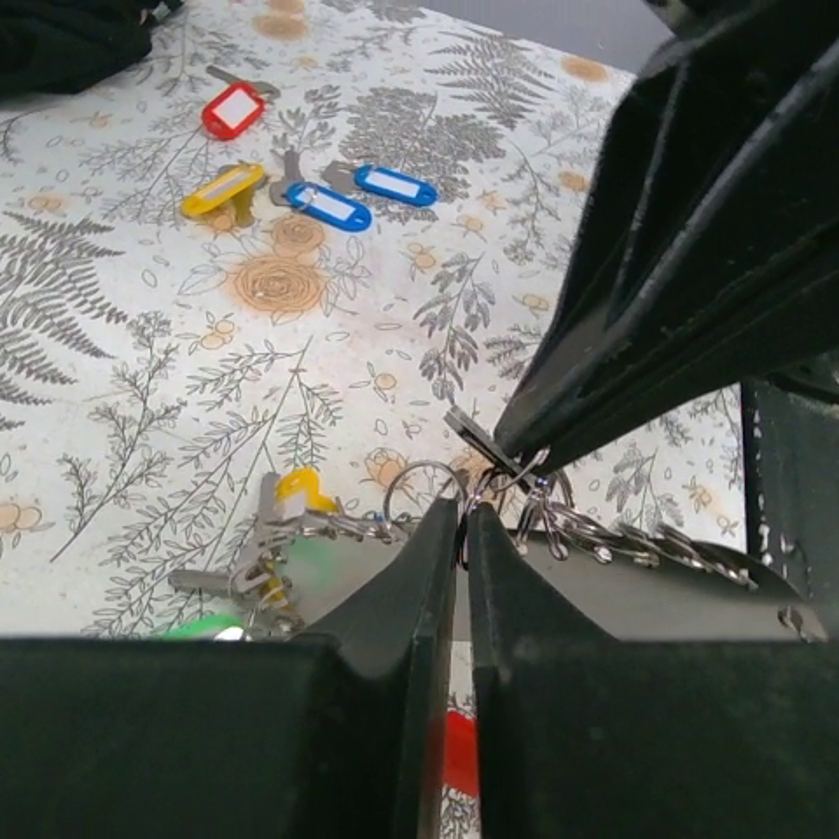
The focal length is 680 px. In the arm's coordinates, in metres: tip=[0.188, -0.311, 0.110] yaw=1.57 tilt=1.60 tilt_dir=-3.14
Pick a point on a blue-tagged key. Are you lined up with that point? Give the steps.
Blue-tagged key: at (385, 182)
Spot straight below the gripper: (404, 678)
Offset right in the image ≈ -0.030 m
Offset up in the image ≈ 0.275 m
Image right, in the arm's axes = (cos(yaw), sin(yaw)) = (cos(1.57), sin(1.57)) = (0.001, 1.000)
Image up, in the arm's axes = (-sin(yaw), cos(yaw)) = (-1.000, 0.001)
Move = offset right × image right + offset up × image up = -0.030 × (0.001, 1.000) + 0.275 × (-1.000, 0.001) = (-0.275, -0.030) m
Target = tip + move = (0.188, -0.311) + (-0.275, -0.030) = (-0.087, -0.341) m
Distance to move = √((-0.275)² + (-0.030)²) = 0.277 m
Lined up (within 0.02 m)? 0.277 ≥ 0.02, so no
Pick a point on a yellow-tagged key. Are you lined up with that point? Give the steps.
Yellow-tagged key: at (303, 479)
Spot straight below the gripper: (404, 678)
Offset right in the image ≈ -0.043 m
Offset up in the image ≈ 0.070 m
Image right, in the arm's axes = (cos(yaw), sin(yaw)) = (cos(1.57), sin(1.57)) = (0.001, 1.000)
Image up, in the arm's axes = (-sin(yaw), cos(yaw)) = (-1.000, 0.001)
Move = offset right × image right + offset up × image up = -0.043 × (0.001, 1.000) + 0.070 × (-1.000, 0.001) = (-0.070, -0.043) m
Target = tip + move = (0.188, -0.311) + (-0.070, -0.043) = (0.118, -0.354) m
Distance to move = √((-0.070)² + (-0.043)²) = 0.082 m
Lined up (within 0.02 m)? 0.082 ≥ 0.02, so no
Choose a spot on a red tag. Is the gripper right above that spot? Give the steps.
Red tag: at (229, 114)
Spot straight below the gripper: (404, 678)
Offset right in the image ≈ -0.123 m
Offset up in the image ≈ 0.308 m
Image right, in the arm's axes = (cos(yaw), sin(yaw)) = (cos(1.57), sin(1.57)) = (0.001, 1.000)
Image up, in the arm's axes = (-sin(yaw), cos(yaw)) = (-1.000, 0.001)
Move = offset right × image right + offset up × image up = -0.123 × (0.001, 1.000) + 0.308 × (-1.000, 0.001) = (-0.308, -0.123) m
Target = tip + move = (0.188, -0.311) + (-0.308, -0.123) = (-0.120, -0.434) m
Distance to move = √((-0.308)² + (-0.123)²) = 0.332 m
Lined up (within 0.02 m)? 0.332 ≥ 0.02, so no
